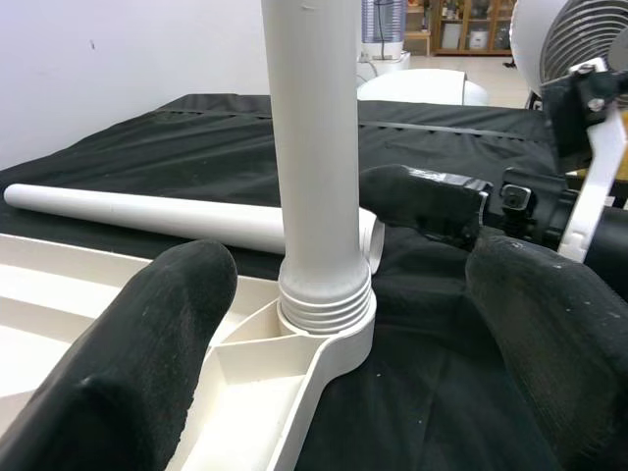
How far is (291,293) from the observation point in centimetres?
22.3

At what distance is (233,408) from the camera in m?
0.20

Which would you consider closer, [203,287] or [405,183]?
[203,287]

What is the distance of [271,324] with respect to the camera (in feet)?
0.76

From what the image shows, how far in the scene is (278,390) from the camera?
0.20 metres

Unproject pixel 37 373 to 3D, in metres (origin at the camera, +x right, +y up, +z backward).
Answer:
(-0.155, -0.083, -0.215)

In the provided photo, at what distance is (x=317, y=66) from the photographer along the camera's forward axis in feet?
0.56

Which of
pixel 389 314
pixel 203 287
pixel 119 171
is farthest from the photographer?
pixel 119 171

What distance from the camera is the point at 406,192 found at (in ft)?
0.73

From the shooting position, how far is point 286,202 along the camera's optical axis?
202 mm

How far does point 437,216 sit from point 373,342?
0.09m

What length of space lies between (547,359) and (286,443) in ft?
0.43

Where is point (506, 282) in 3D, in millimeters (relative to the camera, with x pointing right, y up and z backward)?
(42, -12, -84)

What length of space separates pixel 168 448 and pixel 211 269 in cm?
3.6

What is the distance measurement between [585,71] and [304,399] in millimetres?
201

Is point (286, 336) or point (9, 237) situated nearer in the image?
point (286, 336)

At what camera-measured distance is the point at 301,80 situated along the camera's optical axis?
172 mm

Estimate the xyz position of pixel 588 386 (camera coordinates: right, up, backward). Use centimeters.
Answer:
(4.4, -2.6, -6.2)

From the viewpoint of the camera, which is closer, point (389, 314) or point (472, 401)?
point (472, 401)

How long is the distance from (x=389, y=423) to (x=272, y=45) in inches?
7.45

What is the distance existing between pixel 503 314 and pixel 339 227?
0.12 metres

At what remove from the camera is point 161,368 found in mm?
63

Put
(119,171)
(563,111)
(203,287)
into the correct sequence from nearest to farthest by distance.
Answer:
1. (203,287)
2. (563,111)
3. (119,171)
